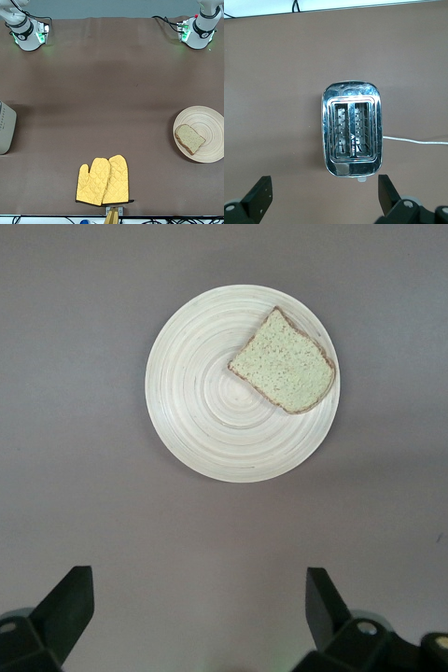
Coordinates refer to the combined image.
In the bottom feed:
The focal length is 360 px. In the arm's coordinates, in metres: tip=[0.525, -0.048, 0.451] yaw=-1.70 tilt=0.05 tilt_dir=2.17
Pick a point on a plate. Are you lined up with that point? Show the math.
Plate: pixel (201, 420)
Going straight down, the gripper lands at: (227, 457)
Offset right in the image: about -0.041 m
Offset up in the image: about 0.060 m
Image right, in the arm's axes = (cos(yaw), sin(yaw)) = (cos(-1.70), sin(-1.70)) = (-0.129, -0.992)
Image up, in the arm's axes = (-sin(yaw), cos(yaw)) = (0.992, -0.129)
Move = offset right * image right + offset up * image up = -0.041 * (-0.129, -0.992) + 0.060 * (0.992, -0.129) = (0.065, 0.033) m
Target = tip + move = (0.525, -0.048) + (0.065, 0.033) = (0.590, -0.015) m
Length of the move = sqrt(0.065^2 + 0.033^2) = 0.073 m
Lined up (within 0.02 m)? 0.073 >= 0.02, so no
